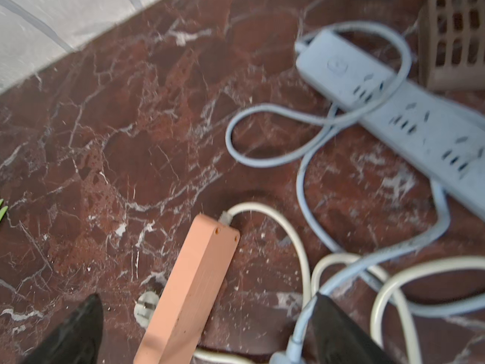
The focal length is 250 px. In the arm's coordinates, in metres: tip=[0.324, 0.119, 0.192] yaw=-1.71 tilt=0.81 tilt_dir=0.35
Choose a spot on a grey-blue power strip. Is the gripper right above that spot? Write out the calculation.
Grey-blue power strip: at (437, 136)
Spot straight below the gripper: (289, 254)
Error right in the picture ≈ 0.129 m
Error up in the picture ≈ 0.095 m
Picture right, in the arm's axes = (cos(yaw), sin(yaw)) = (cos(-1.71), sin(-1.71)) = (-0.139, -0.990)
Picture up, in the arm's axes = (-sin(yaw), cos(yaw)) = (0.990, -0.139)
Move = error right × picture right + error up × picture up = 0.129 × (-0.139, -0.990) + 0.095 × (0.990, -0.139) = (0.076, -0.141) m
Goal = tip + move = (0.324, 0.119) + (0.076, -0.141) = (0.400, -0.022) m
Length of the move = √(0.076² + (-0.141)²) = 0.160 m
Lined up (within 0.02 m)? 0.160 ≥ 0.02, so no
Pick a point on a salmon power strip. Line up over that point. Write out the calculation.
Salmon power strip: at (189, 295)
Spot straight below the gripper: (289, 254)
Error right in the picture ≈ -0.090 m
Error up in the picture ≈ -0.036 m
Picture right, in the arm's axes = (cos(yaw), sin(yaw)) = (cos(-1.71), sin(-1.71)) = (-0.139, -0.990)
Picture up, in the arm's axes = (-sin(yaw), cos(yaw)) = (0.990, -0.139)
Move = error right × picture right + error up × picture up = -0.090 × (-0.139, -0.990) + (-0.036) × (0.990, -0.139) = (-0.023, 0.094) m
Goal = tip + move = (0.324, 0.119) + (-0.023, 0.094) = (0.301, 0.213) m
Length of the move = √((-0.023)² + 0.094²) = 0.097 m
Already lined up (within 0.02 m)? 0.097 ≥ 0.02, so no
